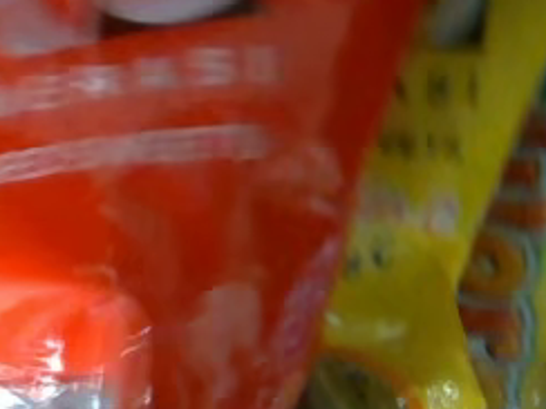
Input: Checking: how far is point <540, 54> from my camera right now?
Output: About 9.7 centimetres
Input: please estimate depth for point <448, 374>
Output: About 10.4 centimetres
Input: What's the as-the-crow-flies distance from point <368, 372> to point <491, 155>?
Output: About 3.3 centimetres
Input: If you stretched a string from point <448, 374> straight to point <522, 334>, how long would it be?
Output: About 2.1 centimetres
